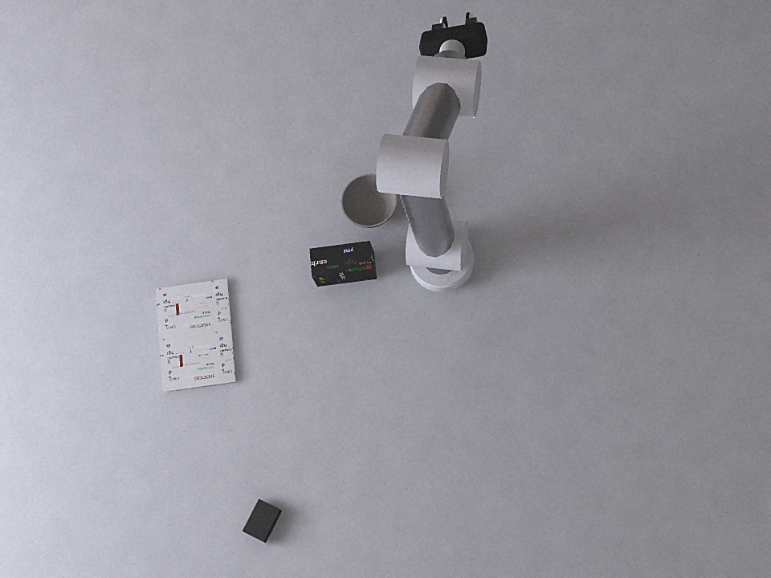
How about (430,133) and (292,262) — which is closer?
(430,133)

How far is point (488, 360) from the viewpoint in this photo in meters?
3.210

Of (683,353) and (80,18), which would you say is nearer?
(683,353)

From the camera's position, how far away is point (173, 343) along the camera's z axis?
10.802 feet

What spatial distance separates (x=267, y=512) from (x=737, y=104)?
1298 millimetres

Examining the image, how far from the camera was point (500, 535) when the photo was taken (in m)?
3.104

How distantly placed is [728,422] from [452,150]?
81.4 centimetres

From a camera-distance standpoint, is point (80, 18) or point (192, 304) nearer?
point (192, 304)

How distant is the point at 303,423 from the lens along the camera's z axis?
10.558 feet

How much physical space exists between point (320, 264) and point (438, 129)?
0.589m

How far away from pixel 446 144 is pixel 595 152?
689 millimetres

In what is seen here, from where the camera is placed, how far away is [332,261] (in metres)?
3.235

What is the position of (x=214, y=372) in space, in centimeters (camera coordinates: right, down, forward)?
(-35.5, 17.5, 326.3)

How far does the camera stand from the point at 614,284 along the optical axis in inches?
127.00

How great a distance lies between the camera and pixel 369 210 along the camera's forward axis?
3.333 metres

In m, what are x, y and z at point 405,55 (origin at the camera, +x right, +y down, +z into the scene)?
(0.045, -0.511, 3.433)

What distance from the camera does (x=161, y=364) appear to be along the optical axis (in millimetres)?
3283
